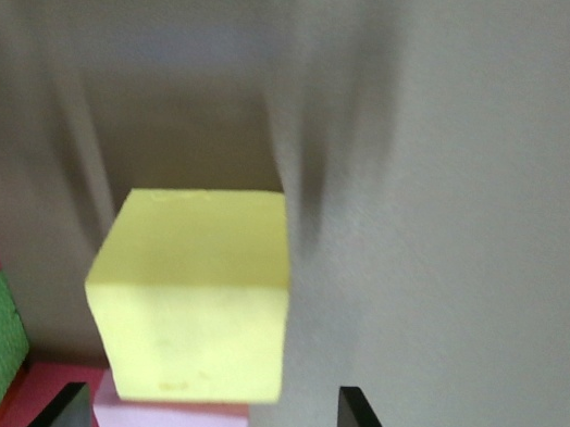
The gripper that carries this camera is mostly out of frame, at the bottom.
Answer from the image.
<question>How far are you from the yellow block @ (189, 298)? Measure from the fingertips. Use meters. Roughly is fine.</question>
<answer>~0.06 meters</answer>
